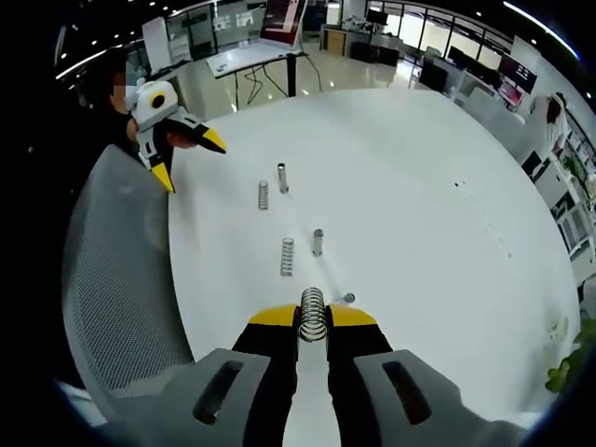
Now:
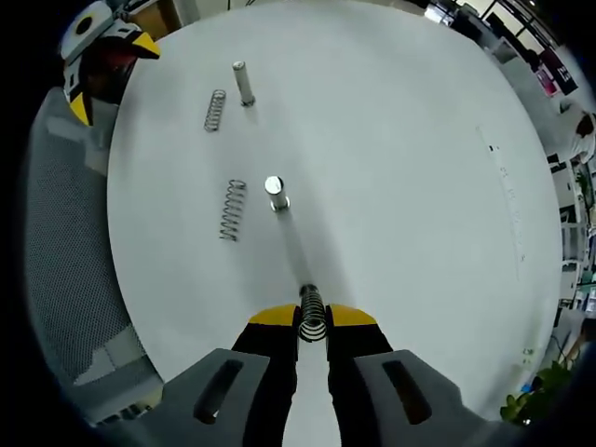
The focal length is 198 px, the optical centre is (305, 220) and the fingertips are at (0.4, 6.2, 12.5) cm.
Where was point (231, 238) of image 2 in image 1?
[288, 274]
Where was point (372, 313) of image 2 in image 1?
[373, 315]
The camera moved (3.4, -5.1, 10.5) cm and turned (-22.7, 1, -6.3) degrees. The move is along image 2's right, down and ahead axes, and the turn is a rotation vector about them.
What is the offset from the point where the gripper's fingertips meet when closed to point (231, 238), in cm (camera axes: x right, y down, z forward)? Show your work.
Same point in image 1: (288, 274)
Lens distortion: small
Corrected for the turn = (288, 274) rotated by (22.7, -1, 6.3) degrees = (284, 192)
Disparity in x = 284 − 231 = 53 px
Pixels from centre = 284 − 305 = -21 px
Depth = (focal length × move right − pixels from centre × move ahead) ÷ disparity = (198 × 3.4 − (-21) × 10.5) ÷ 53 = (673.2 − (-220.5)) ÷ 53 = 893.7 ÷ 53 = 16.9 cm
Right of the camera ≈ -6.6 cm
Down from the camera ≈ 1.6 cm
Offset = (right, down, depth) − fingertips = (-6.6, 1.6, 16.9) − (0.4, 6.2, 12.5) = (-7.0, -4.6, 4.4) cm
Is that point where the fingertips would close? no
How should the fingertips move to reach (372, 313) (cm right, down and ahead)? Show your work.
Same point in image 1: (373, 315)
Lens distortion: too large to triangulate
Estimated depth ≈ 16.1 cm
Right of the camera ≈ 6.2 cm
Down from the camera ≈ 8.6 cm
Offset = (right, down, depth) − fingertips = (6.2, 8.6, 16.1) − (0.4, 6.2, 12.5) = (5.8, 2.4, 3.6) cm
Is that point where the fingertips would close? no
